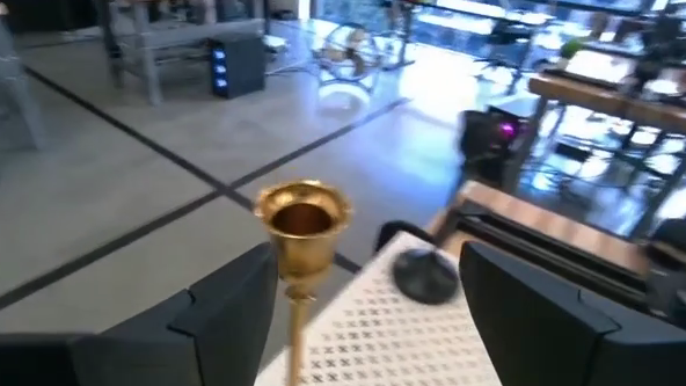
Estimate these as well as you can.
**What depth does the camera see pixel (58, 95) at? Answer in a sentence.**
Relative to the camera, pixel (58, 95) sits at a depth of 316.3 centimetres.

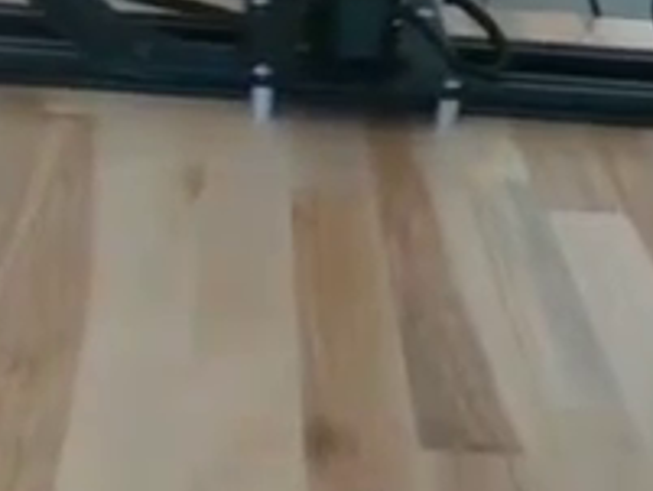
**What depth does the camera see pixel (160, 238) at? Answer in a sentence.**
Relative to the camera, pixel (160, 238) sits at a depth of 48.7 centimetres.

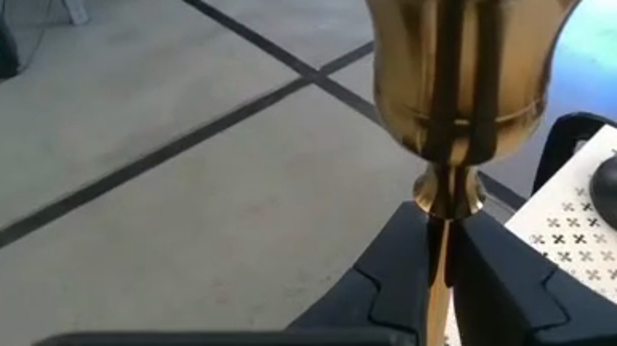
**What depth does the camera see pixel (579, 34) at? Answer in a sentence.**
Relative to the camera, pixel (579, 34) sits at a depth of 228.2 centimetres.

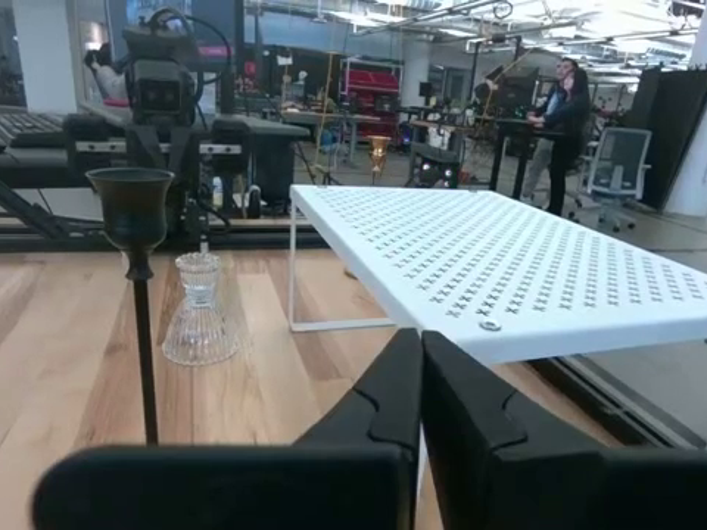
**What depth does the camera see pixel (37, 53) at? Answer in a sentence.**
Relative to the camera, pixel (37, 53) sits at a depth of 354.5 centimetres.

